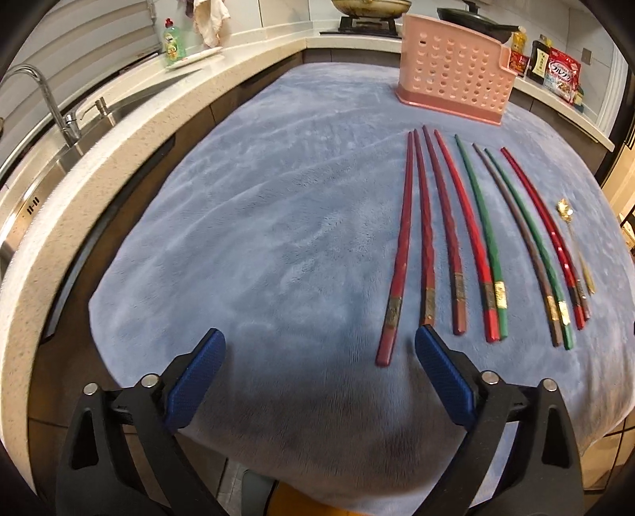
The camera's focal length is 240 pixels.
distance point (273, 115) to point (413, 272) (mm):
260
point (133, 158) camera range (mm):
200
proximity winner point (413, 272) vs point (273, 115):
point (413, 272)
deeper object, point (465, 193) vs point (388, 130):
point (388, 130)
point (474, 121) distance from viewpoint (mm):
279
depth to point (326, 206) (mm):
179
